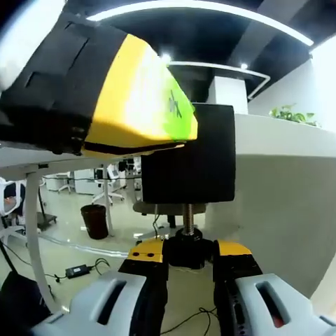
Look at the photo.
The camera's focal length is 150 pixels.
how about the black clamp fixture at pixel (186, 154), is it farther than 3 centimetres from the camera
Yes or no?
=> Yes
Tell me the distance from the camera to the point at (296, 157).
=> 6.9 centimetres
how far away is the point at (203, 178) from the camera in this shot
=> 7.1 centimetres
